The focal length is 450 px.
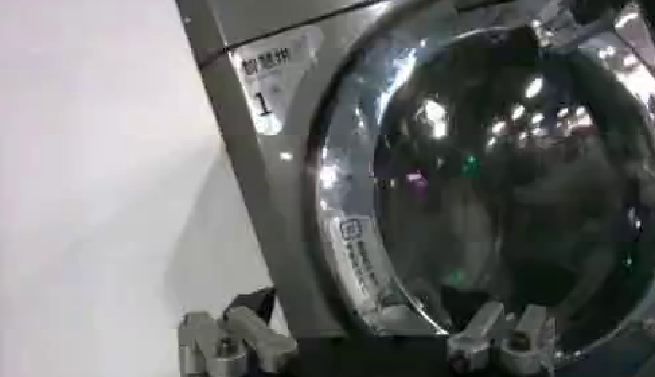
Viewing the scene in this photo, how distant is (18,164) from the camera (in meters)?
1.219

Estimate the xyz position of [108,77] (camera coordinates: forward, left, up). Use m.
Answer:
(1.296, 0.629, 0.318)

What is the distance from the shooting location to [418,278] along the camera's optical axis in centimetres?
59.1

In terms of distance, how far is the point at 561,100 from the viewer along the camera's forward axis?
0.630m

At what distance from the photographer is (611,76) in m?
0.606

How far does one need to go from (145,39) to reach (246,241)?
667 millimetres

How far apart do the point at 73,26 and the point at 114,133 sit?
34.4 centimetres

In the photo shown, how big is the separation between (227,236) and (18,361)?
599 mm

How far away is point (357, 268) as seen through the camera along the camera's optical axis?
54.7 centimetres

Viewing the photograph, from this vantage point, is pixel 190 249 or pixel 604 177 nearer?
pixel 604 177

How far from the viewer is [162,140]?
1.289 meters

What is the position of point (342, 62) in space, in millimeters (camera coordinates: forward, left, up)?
(604, -20, 170)

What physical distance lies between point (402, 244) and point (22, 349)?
3.556ft

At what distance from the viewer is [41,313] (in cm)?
116.2

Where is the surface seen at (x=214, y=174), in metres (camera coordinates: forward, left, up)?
(1.299, 0.326, 0.040)

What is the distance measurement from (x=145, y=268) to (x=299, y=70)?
86.2 cm

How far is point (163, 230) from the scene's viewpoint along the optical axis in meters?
1.248

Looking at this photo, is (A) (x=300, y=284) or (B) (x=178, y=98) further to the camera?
(B) (x=178, y=98)

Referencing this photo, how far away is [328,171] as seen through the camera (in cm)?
56.6

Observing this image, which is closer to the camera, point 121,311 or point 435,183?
point 435,183

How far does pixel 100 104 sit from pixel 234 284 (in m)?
0.638
